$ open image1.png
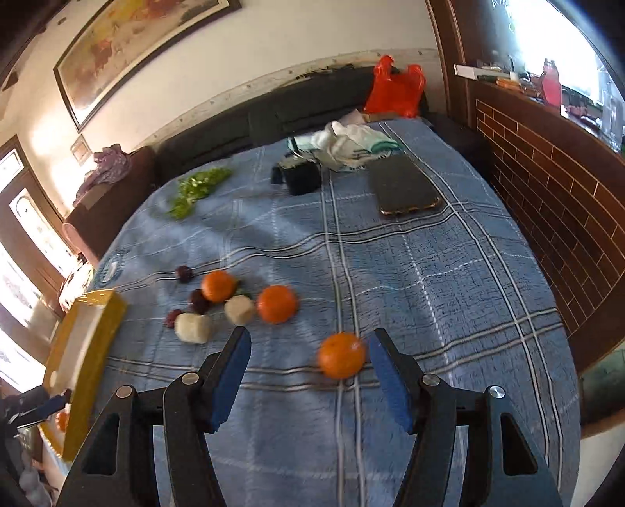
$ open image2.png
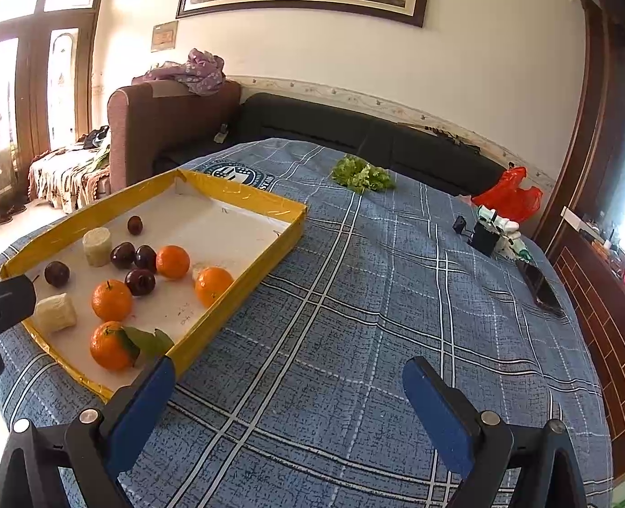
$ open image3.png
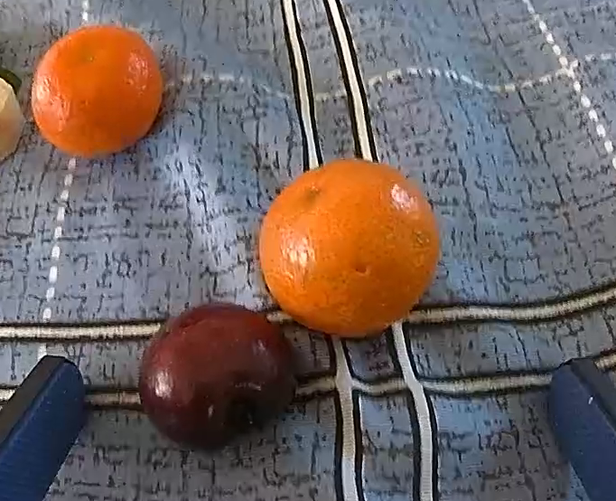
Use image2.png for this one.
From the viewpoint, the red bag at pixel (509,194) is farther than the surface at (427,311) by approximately 715 millimetres.
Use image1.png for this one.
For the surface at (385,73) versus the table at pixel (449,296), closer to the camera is the table at pixel (449,296).
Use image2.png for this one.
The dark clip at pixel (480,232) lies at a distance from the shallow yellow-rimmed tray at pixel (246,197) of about 418 millimetres.
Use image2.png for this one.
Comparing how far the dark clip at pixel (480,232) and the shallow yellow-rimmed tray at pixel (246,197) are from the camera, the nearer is the shallow yellow-rimmed tray.
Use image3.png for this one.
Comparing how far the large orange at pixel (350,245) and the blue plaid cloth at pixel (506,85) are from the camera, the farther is the blue plaid cloth.
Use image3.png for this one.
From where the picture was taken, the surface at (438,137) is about 136 millimetres away.
